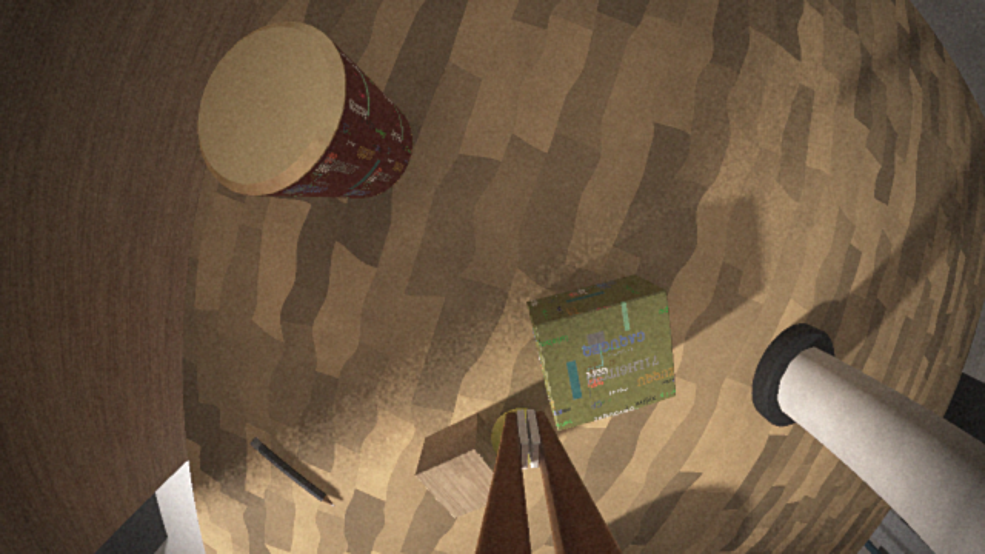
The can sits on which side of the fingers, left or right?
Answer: Left
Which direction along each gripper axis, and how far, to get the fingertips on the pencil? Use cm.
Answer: 18.1 cm to the left; 14.1 cm down; 13.3 cm forward
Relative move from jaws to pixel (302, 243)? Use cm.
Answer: 13.9 cm to the left; 4.7 cm up; 13.3 cm forward
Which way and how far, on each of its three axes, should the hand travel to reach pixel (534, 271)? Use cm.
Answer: 1.6 cm to the right; 2.8 cm up; 13.5 cm forward
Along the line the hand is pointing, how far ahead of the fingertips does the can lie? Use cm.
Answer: 1.0 cm
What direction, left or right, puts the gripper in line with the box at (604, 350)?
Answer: Right
